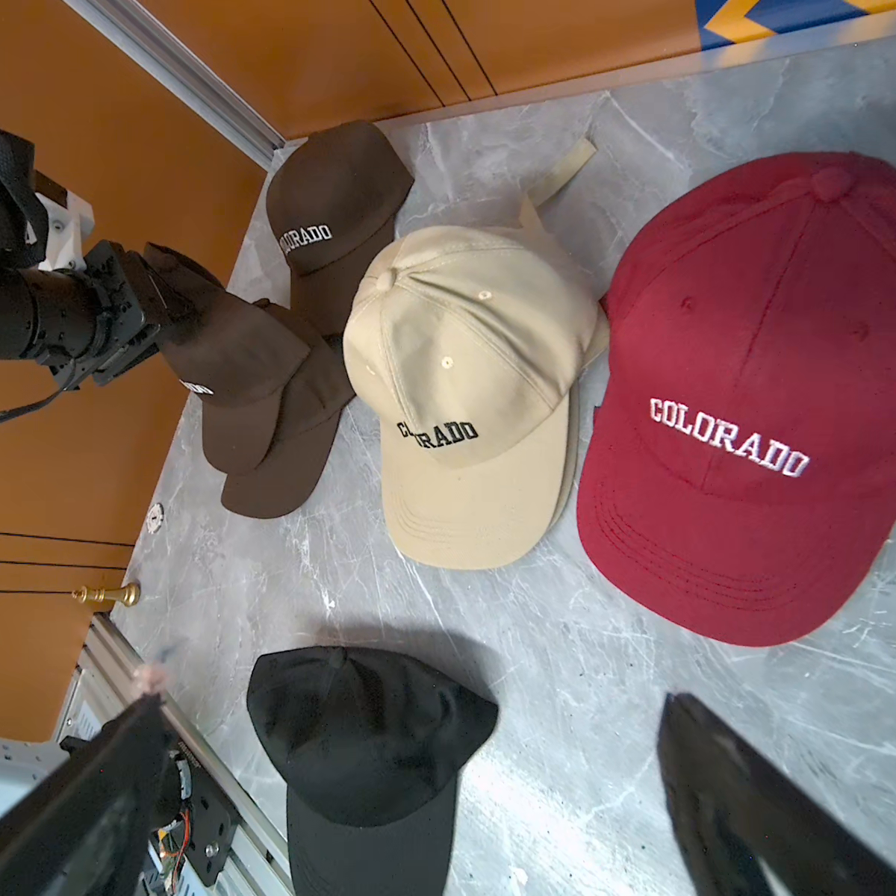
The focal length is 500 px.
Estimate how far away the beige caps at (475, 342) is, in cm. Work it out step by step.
Real span ≈ 23.0 cm
Edge pixels: (445, 224), (529, 550)
Apparent span = √((529 − 445)² + (550 − 224)²) = 337 px
Distance from the camera = focal length × real span ÷ apparent span = 500 × 23.0 ÷ 337 = 34.1 cm
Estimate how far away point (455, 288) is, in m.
0.341
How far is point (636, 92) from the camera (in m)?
0.436
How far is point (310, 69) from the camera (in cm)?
62.1
